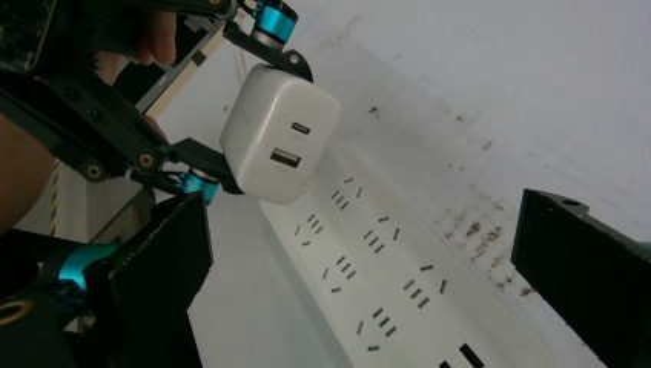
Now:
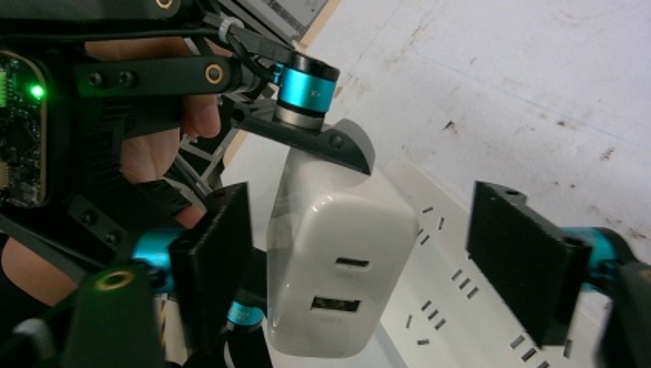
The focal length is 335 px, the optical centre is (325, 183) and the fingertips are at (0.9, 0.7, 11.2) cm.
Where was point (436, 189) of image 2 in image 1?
[357, 163]
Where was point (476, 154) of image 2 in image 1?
[392, 137]
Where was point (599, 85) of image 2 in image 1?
[488, 91]
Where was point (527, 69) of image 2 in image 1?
[439, 71]
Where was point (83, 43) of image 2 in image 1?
out of view
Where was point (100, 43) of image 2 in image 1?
out of view
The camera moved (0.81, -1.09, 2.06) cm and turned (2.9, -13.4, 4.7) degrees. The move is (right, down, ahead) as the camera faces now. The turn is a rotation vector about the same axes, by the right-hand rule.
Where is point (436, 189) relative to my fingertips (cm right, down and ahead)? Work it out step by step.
In image 1: (357, 163)
Lens distortion: small
With the camera's turn undone = (357, 163) rotated by (-2.9, 13.4, -4.7) degrees = (438, 173)
Parallax in y = 173 - 189 = -16 px
Pixels from centre = 173 - 183 = -10 px
Depth = (focal length * move down - pixels from centre * move ahead) / parallax = (335 * (-1.09) - (-10) * 2.06) / (-16) = (-365.15 - (-20.6)) / (-16) = -344.55 / (-16) = 21.5 cm
Right of the camera = (x - centre x) * depth / focal length = (436 - 325) * 21.5 / 335 = 7.1 cm
Down from the camera = (y - centre y) * depth / focal length = (189 - 183) * 21.5 / 335 = 0.4 cm
From the fingertips = (right, down, depth) - fingertips = (7.1, 0.4, 21.5) - (0.9, 0.7, 11.2) = (6.2, -0.3, 10.3) cm
Is that point where the fingertips would close? no
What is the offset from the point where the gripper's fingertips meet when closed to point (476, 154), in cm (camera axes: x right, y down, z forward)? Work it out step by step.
In image 1: (392, 137)
Lens distortion: small
With the camera's turn undone = (392, 137) rotated by (-2.9, 13.4, -4.7) degrees = (475, 142)
Parallax in y = 142 - 154 = -12 px
Pixels from centre = 142 - 183 = -41 px
Depth = (focal length * move down - pixels from centre * move ahead) / parallax = (335 * (-1.09) - (-41) * 2.06) / (-12) = (-365.15 - (-84.46)) / (-12) = -280.69 / (-12) = 23.4 cm
Right of the camera = (x - centre x) * depth / focal length = (476 - 325) * 23.4 / 335 = 10.5 cm
Down from the camera = (y - centre y) * depth / focal length = (154 - 183) * 23.4 / 335 = -2.0 cm
From the fingertips = (right, down, depth) - fingertips = (10.5, -2.0, 23.4) - (0.9, 0.7, 11.2) = (9.6, -2.7, 12.2) cm
Is that point where the fingertips would close? no
